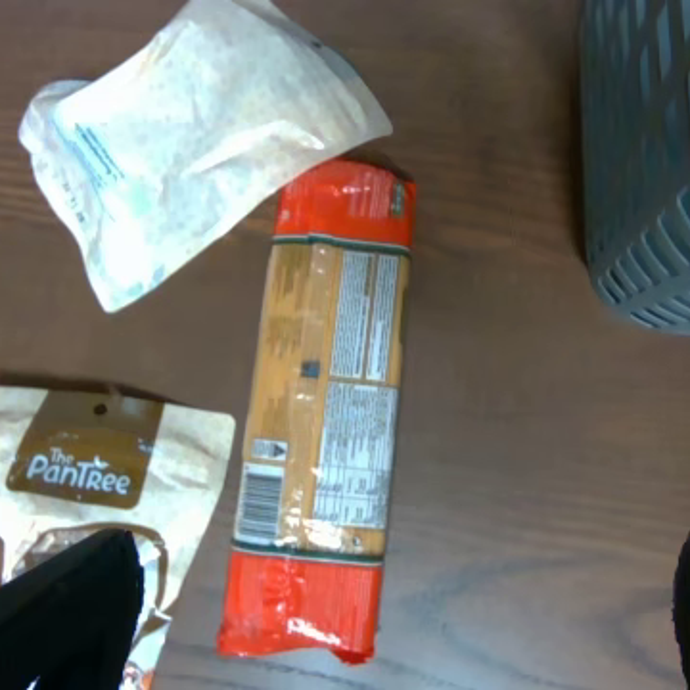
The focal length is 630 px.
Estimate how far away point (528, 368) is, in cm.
38.8
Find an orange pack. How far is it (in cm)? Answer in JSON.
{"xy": [301, 602], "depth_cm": 34.1}
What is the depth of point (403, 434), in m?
0.383
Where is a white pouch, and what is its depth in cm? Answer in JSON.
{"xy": [169, 142], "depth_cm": 37.2}
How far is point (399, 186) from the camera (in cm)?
37.3
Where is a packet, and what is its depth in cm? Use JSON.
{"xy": [81, 462], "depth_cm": 34.8}
